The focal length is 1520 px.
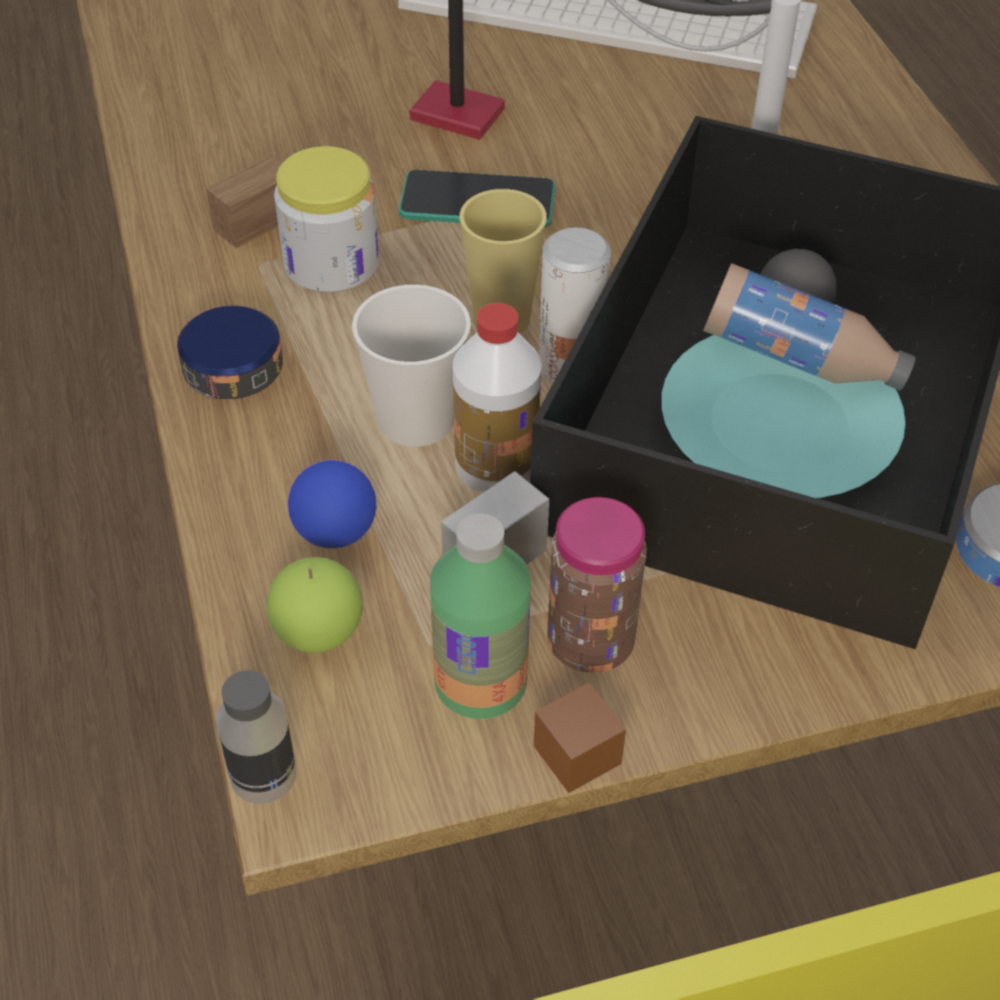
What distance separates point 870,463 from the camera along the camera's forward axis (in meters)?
1.192

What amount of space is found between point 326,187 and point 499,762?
1.734 feet

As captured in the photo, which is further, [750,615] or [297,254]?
[297,254]

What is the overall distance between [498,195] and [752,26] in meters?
0.498

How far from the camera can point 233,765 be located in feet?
3.225

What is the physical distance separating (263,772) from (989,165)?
8.168 feet

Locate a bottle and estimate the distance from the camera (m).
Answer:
[480,621], 0.971 m

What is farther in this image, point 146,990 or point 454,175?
point 146,990

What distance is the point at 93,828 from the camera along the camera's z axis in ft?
6.735

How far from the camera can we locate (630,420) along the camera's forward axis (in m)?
1.243

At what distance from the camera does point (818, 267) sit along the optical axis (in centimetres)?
127.5

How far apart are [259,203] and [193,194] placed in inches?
3.90

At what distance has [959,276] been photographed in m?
1.333

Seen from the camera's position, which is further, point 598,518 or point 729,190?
point 729,190

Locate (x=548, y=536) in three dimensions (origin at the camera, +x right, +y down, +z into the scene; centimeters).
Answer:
(3.7, 2.8, 116.6)

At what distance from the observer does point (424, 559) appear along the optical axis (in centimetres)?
115.0

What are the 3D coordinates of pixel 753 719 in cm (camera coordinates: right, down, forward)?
(17.7, 15.3, 105.9)

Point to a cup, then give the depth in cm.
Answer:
(411, 336), 122.7 cm

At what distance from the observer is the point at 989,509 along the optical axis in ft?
3.744
